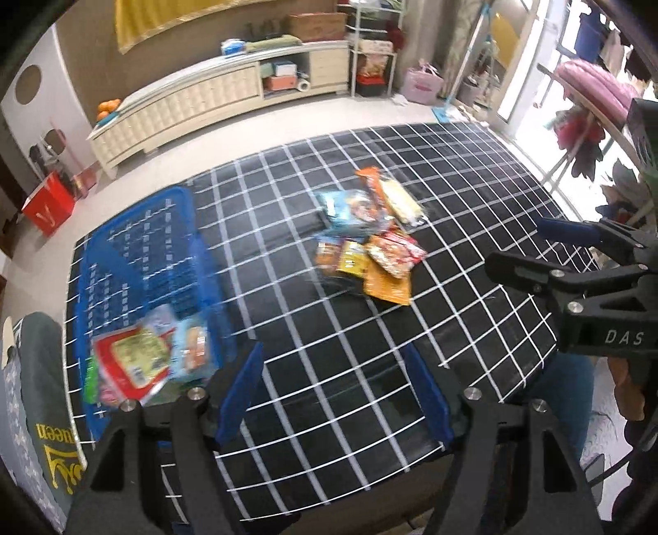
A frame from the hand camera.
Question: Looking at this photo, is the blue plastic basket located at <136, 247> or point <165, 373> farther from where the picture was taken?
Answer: blue plastic basket located at <136, 247>

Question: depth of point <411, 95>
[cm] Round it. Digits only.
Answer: 141

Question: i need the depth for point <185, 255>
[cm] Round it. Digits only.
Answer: 34

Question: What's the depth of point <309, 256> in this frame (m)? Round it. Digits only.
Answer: 0.35

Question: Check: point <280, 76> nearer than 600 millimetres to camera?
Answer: No.

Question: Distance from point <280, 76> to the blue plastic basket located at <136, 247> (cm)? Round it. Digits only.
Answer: 144

